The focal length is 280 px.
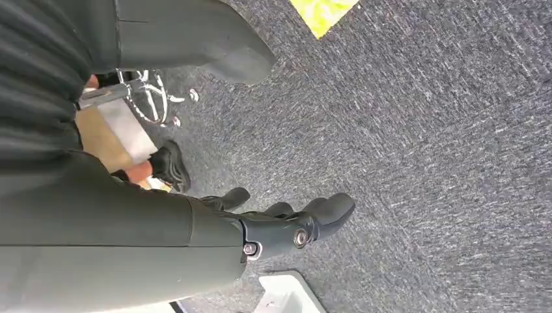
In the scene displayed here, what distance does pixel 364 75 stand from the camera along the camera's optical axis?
600 mm

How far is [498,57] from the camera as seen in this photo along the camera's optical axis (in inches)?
17.87

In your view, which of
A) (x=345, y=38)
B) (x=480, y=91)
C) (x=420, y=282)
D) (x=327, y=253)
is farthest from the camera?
(x=327, y=253)

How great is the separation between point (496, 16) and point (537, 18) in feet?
0.161

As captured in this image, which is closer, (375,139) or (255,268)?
(375,139)

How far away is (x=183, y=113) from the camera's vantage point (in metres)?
1.063

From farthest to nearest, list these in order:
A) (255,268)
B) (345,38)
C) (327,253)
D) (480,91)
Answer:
(255,268) > (327,253) > (345,38) > (480,91)

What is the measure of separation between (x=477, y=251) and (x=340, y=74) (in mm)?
500

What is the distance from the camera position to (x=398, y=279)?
80.0cm

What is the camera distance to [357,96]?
62.9 cm

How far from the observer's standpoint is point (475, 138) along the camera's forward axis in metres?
0.527

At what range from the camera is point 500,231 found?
572mm

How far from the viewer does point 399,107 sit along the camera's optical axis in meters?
0.585

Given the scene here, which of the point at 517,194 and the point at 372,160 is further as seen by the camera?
the point at 372,160

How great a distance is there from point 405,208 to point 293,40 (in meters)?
0.484

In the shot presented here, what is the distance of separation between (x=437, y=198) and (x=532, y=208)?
0.518ft

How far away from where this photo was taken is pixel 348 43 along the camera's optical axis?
590 mm

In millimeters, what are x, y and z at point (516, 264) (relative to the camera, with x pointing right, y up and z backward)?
(504, -222, -585)

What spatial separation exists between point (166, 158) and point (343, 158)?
836 millimetres

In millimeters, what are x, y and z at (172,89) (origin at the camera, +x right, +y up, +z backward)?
(-385, 257, -1044)

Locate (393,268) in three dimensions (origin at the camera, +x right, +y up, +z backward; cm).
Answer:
(33.1, -31.1, -79.2)

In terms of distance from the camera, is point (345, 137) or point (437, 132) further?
point (345, 137)

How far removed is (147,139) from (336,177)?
3.099 ft
